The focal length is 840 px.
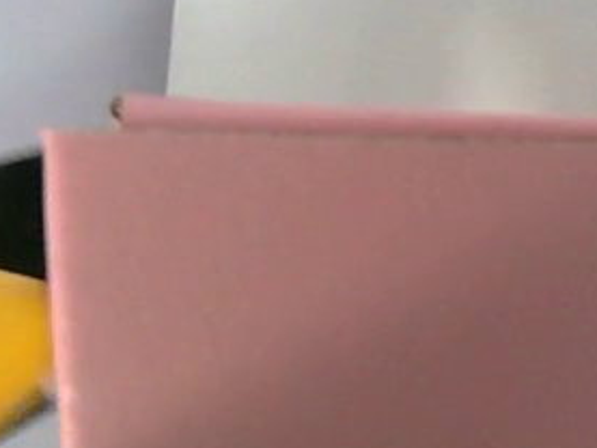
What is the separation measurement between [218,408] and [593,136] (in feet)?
0.091

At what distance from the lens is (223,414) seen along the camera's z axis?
51 mm

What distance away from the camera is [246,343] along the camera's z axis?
0.051 metres

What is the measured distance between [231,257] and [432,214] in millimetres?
12

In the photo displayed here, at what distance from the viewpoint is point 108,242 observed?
5.2 cm

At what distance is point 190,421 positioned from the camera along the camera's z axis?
2.04 inches

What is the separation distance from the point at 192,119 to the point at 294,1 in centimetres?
36.1

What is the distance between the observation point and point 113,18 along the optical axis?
2.193 ft

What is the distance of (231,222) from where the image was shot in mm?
51

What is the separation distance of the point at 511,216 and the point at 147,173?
0.070ft

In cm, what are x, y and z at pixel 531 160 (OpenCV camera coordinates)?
(1.4, -0.4, 4.8)

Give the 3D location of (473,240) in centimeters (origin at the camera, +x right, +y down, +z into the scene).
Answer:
(1.0, 0.1, 4.9)

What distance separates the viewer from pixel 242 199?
0.166 ft

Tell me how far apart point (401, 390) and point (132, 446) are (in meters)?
0.017

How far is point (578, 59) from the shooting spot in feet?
0.659

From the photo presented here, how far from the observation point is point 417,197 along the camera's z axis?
0.049 m

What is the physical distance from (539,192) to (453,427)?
1.5 centimetres

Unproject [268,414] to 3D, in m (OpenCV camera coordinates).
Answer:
(-0.002, 0.012, 0.051)
